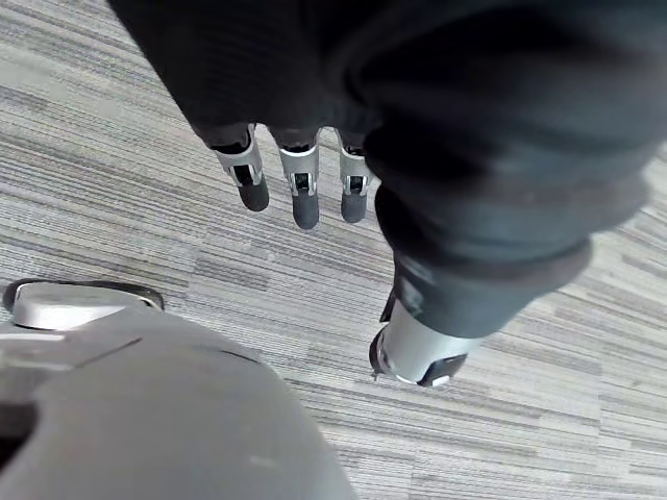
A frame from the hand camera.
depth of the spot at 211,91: 8.2 centimeters
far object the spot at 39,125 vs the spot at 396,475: the spot at 396,475
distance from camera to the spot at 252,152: 14.5 centimeters
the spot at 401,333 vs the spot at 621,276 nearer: the spot at 401,333
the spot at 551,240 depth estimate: 6.1 centimeters
